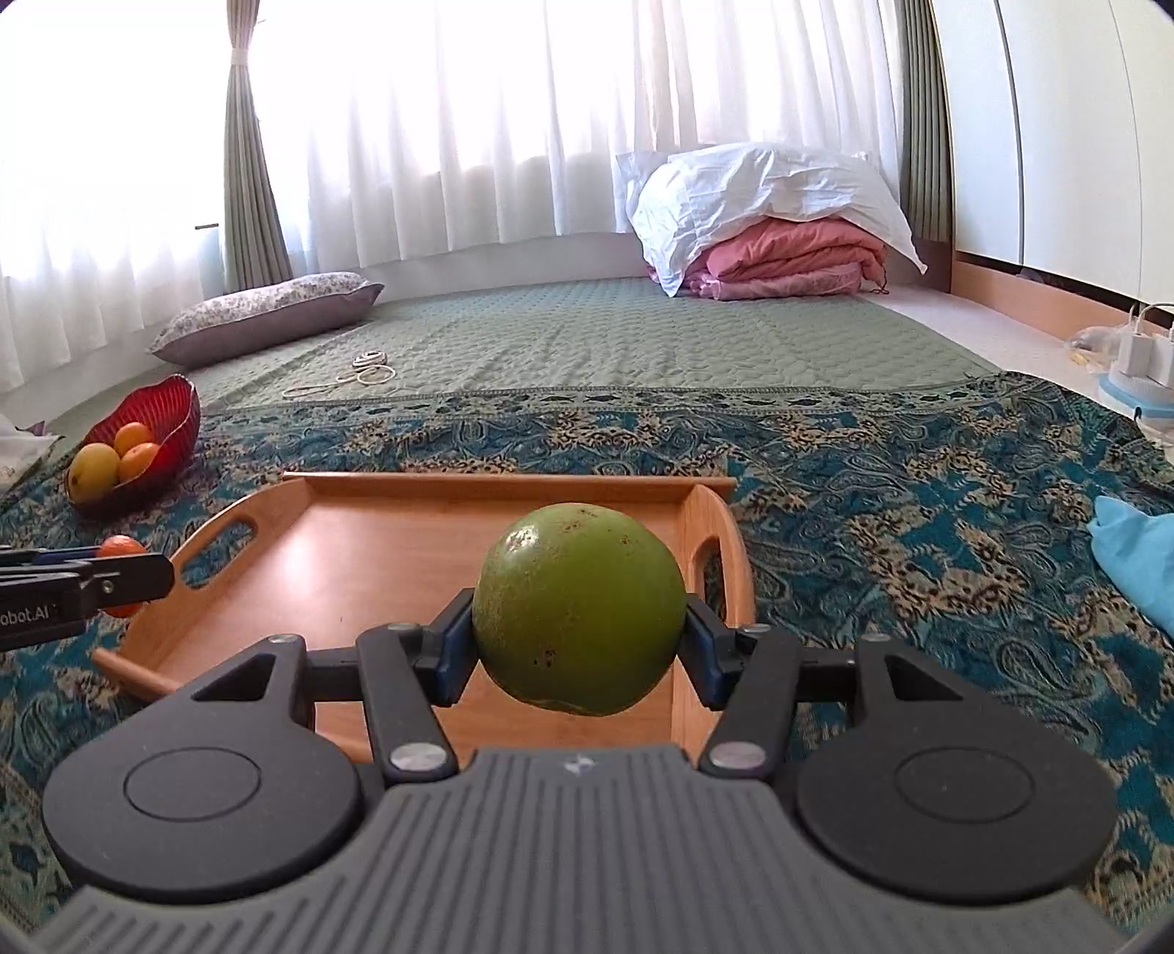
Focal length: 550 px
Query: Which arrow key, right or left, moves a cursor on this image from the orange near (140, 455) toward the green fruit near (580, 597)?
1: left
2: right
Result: 2
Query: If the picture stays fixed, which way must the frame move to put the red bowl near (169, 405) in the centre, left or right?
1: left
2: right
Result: 1
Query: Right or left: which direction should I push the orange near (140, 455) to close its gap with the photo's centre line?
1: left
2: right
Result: 2
